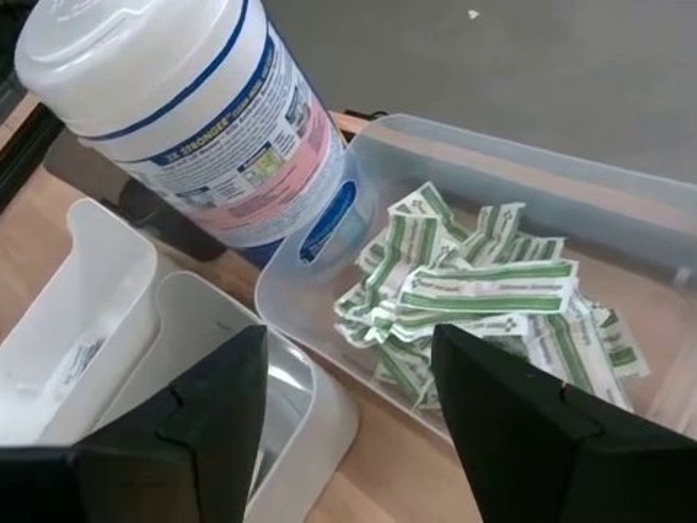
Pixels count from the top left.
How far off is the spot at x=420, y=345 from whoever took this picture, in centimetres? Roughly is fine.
About 24 cm
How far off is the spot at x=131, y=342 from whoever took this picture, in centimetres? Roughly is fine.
About 29 cm
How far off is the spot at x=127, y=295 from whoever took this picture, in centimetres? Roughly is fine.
About 40 cm
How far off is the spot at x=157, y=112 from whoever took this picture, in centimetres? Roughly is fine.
About 19 cm
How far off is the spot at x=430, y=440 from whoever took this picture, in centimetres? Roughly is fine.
About 26 cm
